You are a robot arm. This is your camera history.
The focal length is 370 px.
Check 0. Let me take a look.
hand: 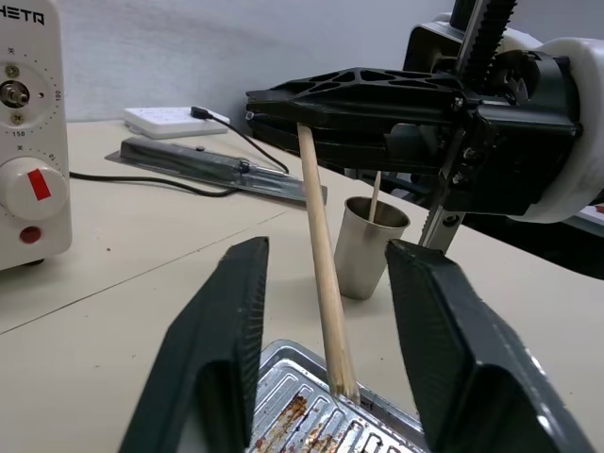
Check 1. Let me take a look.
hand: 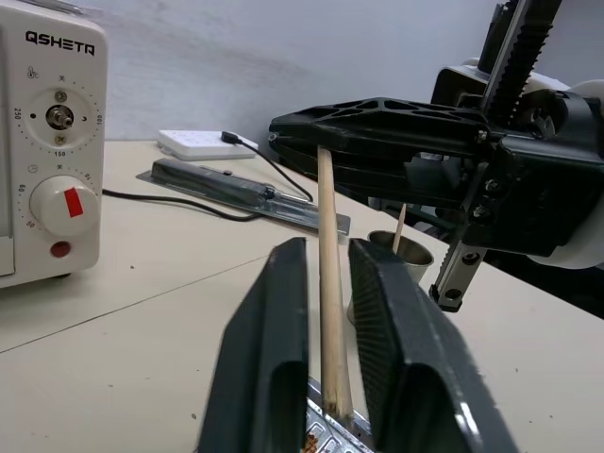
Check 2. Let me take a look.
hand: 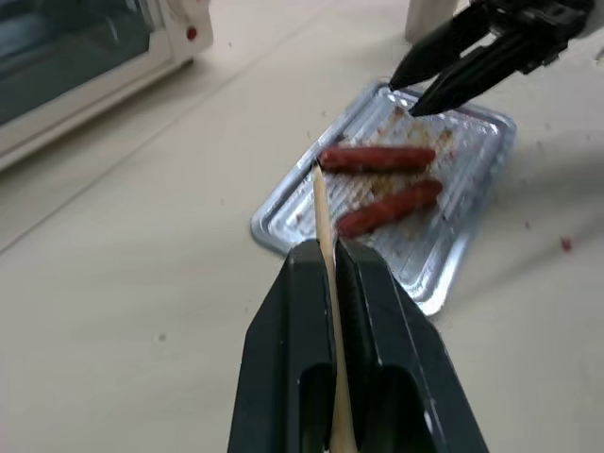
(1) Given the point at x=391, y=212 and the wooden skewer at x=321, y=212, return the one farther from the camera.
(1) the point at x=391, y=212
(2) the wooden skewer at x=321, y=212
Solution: (1) the point at x=391, y=212
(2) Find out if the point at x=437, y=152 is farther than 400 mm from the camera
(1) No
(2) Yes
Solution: (1) No
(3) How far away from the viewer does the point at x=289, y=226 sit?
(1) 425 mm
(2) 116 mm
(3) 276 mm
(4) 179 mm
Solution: (3) 276 mm
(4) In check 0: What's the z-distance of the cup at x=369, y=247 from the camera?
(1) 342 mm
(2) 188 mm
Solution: (1) 342 mm
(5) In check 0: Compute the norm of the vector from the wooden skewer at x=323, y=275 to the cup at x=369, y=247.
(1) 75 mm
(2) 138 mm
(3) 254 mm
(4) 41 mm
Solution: (3) 254 mm
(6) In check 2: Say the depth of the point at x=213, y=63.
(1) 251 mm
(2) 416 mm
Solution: (2) 416 mm
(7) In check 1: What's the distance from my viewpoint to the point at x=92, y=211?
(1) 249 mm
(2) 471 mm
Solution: (1) 249 mm
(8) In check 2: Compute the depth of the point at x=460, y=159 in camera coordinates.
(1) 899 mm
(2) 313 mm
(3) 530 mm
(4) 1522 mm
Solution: (2) 313 mm
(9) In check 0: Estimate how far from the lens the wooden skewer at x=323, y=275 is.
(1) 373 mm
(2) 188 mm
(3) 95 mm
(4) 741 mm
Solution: (3) 95 mm
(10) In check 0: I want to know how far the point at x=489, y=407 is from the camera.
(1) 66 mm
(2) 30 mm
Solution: (1) 66 mm
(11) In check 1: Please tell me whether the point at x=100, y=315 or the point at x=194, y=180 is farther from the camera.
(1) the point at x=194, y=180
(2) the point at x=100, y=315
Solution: (1) the point at x=194, y=180
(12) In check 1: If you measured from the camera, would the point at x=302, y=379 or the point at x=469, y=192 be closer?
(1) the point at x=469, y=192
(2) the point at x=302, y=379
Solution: (2) the point at x=302, y=379
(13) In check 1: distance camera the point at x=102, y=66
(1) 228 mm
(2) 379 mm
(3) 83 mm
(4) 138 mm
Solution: (1) 228 mm
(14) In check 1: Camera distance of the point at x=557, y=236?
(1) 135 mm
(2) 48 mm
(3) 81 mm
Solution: (1) 135 mm
